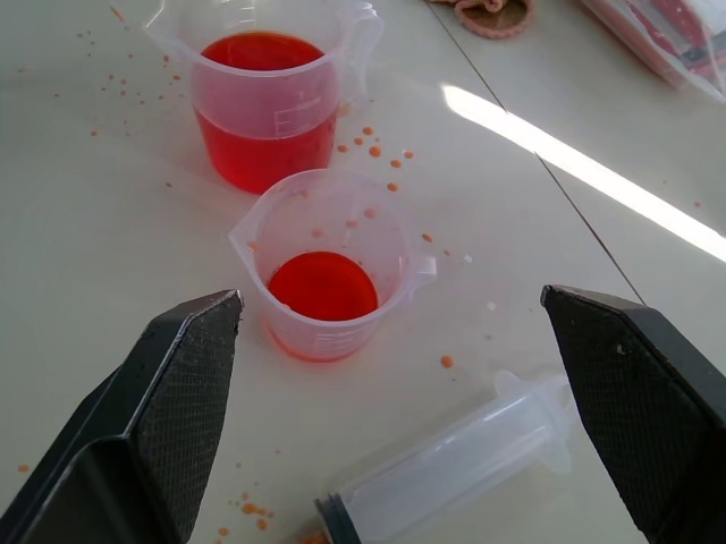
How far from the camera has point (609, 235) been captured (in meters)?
0.319

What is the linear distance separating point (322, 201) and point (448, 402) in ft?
0.422

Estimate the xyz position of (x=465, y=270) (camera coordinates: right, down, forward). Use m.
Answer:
(0.069, -0.001, 0.291)

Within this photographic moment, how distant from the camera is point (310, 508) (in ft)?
0.707

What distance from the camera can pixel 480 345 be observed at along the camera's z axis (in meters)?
0.267

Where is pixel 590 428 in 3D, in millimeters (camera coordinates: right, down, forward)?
(43, 29, 83)

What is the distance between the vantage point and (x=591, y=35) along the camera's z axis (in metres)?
0.405

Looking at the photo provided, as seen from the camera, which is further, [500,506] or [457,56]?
[457,56]

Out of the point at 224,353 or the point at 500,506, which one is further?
the point at 500,506

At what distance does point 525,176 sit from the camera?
0.334 m

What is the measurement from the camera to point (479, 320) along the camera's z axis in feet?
0.903

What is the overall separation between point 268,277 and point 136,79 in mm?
193

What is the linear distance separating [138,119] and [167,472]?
30.1 centimetres

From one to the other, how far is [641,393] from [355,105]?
0.314 metres

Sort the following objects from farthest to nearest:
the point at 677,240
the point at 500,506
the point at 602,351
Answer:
the point at 677,240, the point at 500,506, the point at 602,351

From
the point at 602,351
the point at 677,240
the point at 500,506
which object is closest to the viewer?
the point at 602,351

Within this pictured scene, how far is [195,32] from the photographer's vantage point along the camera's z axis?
9.57 inches

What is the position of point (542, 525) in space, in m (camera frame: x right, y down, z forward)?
(0.091, 0.126, 0.220)

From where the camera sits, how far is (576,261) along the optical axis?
1.006ft

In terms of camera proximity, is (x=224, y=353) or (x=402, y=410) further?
(x=402, y=410)

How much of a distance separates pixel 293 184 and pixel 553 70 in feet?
0.967

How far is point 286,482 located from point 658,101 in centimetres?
41.4

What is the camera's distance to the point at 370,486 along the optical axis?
22.1cm
